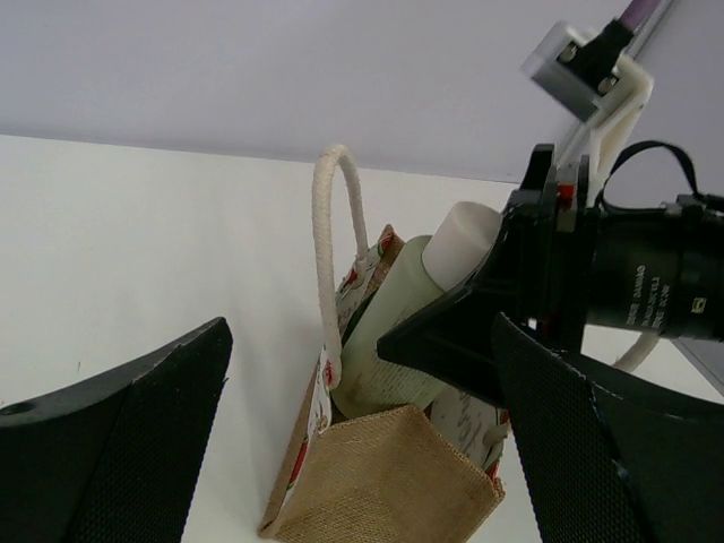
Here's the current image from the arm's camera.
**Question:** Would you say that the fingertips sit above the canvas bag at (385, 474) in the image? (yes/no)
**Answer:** Yes.

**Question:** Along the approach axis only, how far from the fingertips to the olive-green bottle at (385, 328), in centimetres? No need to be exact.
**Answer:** It's 6 cm.

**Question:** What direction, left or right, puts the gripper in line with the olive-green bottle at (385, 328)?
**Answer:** I'm going with right.

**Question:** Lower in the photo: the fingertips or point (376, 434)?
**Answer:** In the photo, point (376, 434) appears lower than the fingertips.

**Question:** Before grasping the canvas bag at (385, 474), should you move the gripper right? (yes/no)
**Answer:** Yes.

